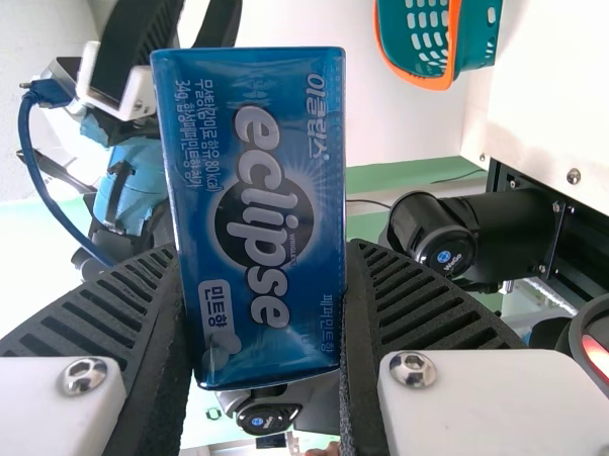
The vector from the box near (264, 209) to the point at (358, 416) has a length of 4.2 centimetres.
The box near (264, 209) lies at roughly 8.2 centimetres from the camera.
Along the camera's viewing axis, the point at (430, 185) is 103.2 centimetres out.
